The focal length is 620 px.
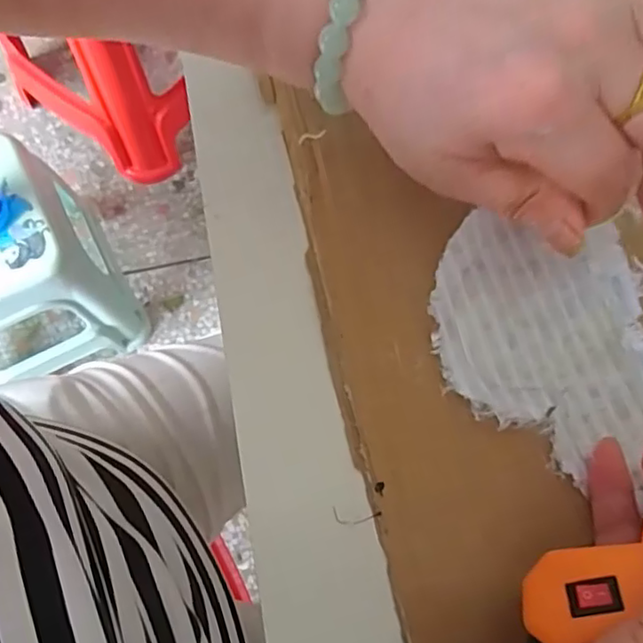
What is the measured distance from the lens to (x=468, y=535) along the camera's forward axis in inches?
9.05

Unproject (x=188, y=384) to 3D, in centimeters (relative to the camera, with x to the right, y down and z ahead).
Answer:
(-10.2, 5.1, 46.6)

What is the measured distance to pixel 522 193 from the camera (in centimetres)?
22.9

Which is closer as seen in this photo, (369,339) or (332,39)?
(332,39)

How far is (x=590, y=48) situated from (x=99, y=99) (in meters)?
1.038

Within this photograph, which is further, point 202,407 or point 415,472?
point 202,407

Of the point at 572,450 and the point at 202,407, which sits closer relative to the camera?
the point at 572,450

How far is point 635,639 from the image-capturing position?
156 mm

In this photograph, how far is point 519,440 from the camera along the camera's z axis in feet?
0.790

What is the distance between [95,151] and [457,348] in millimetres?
1121

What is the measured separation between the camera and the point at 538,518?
23.0cm

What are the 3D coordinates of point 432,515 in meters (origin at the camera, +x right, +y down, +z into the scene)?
(0.043, 0.077, 0.234)

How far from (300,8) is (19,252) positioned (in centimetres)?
73.1

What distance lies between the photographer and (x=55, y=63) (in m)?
1.306

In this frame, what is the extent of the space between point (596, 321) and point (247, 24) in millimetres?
172

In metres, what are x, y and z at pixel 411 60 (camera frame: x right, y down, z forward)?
(0.029, -0.083, 0.221)

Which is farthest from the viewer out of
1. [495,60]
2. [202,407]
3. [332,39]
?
[202,407]

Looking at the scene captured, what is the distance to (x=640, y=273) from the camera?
0.255 m

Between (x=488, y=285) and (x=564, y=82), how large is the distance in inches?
3.29

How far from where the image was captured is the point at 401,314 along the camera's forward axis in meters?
0.257

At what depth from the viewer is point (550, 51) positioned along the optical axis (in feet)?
0.664

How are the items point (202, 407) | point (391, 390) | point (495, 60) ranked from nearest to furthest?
point (495, 60) → point (391, 390) → point (202, 407)

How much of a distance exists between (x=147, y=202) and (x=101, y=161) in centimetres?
12.4
